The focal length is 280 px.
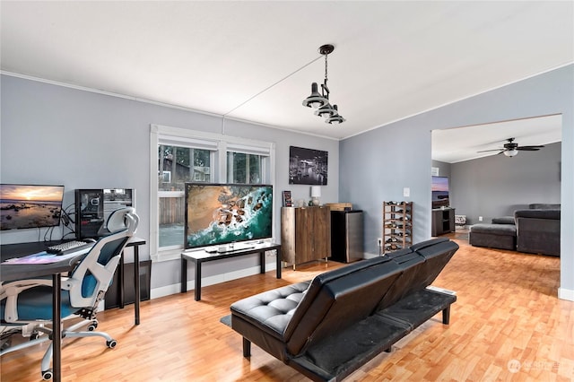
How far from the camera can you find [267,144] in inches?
177

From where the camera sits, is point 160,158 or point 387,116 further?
point 387,116

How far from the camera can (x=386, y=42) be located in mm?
2586

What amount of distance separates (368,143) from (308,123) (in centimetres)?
148

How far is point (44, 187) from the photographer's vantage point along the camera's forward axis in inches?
99.0

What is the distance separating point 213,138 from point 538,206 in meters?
9.10

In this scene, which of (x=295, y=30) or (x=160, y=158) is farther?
(x=160, y=158)

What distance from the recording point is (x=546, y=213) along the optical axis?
18.0 ft

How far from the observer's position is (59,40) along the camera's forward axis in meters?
2.10

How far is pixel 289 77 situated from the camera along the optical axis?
3016 mm

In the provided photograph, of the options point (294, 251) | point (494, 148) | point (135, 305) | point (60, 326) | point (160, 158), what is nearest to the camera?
point (60, 326)

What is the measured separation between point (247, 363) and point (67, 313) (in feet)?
4.35

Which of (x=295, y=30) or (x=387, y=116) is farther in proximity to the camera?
(x=387, y=116)

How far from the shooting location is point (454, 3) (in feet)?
7.20

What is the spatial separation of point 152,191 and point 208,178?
795 mm

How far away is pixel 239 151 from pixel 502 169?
29.3 feet

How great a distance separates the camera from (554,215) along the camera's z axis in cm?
540

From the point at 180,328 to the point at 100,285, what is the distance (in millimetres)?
855

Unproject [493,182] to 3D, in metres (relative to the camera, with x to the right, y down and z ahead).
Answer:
(6.66, -0.27, 9.11)

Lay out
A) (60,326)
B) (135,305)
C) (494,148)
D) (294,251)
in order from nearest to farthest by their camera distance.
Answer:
(60,326)
(135,305)
(294,251)
(494,148)

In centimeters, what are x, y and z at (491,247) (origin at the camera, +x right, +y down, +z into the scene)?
(457, 127, 633)

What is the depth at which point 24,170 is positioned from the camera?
258 centimetres

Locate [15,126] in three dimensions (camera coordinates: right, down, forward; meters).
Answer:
(-2.44, -0.58, 2.54)
